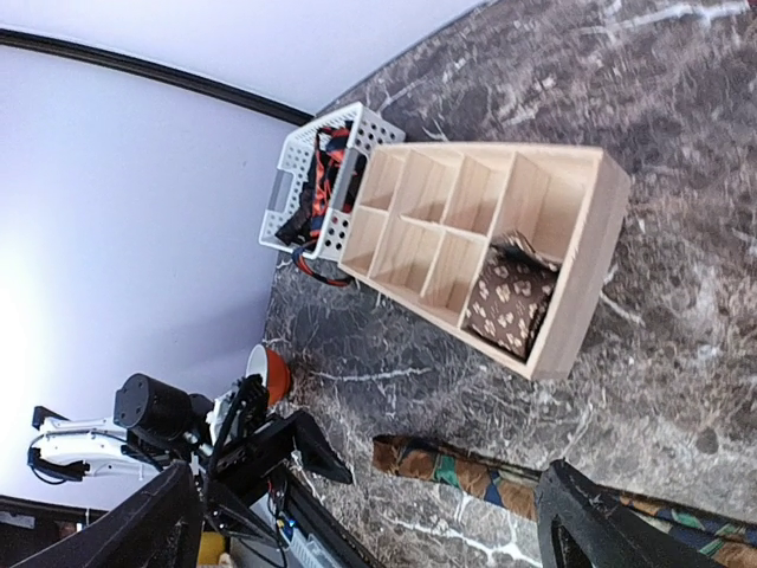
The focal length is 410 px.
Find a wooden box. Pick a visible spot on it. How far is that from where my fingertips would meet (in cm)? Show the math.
Where the fingertips would meet: pixel (368, 490), depth ~ 9.4 cm
Wooden box: pixel (537, 180), depth ~ 30.7 cm
Ahead = object depth - fingertip depth = 30.7 - 9.4 = 21.3 cm
Right of the fingertips ~ 14.0 cm
Down from the fingertips ~ -13.8 cm
Distance = sqrt(ahead**2 + right**2 + down**2) = sqrt(21.3**2 + 14.0**2 + (-13.8)**2) = 29.0 cm
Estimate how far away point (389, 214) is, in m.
0.426
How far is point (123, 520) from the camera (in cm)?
6.2
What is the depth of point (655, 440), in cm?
20.3
